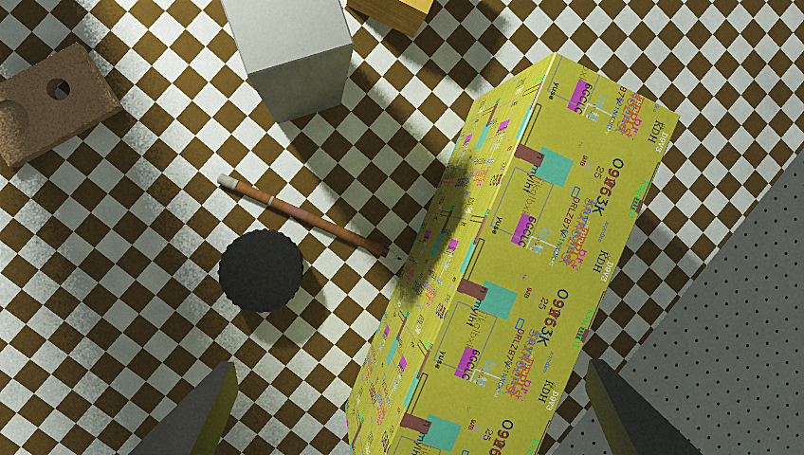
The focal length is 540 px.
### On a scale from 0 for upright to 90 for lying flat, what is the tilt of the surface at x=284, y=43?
Around 90 deg

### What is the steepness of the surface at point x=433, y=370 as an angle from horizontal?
Around 0 deg

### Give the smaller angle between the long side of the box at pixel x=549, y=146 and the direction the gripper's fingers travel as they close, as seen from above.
Around 66 deg

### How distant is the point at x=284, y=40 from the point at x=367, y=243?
Around 19 centimetres

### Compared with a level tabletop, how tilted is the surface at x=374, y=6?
Around 90 deg

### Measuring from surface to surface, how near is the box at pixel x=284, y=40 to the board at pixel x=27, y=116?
Around 10 centimetres

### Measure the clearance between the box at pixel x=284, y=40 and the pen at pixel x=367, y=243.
Around 5 centimetres

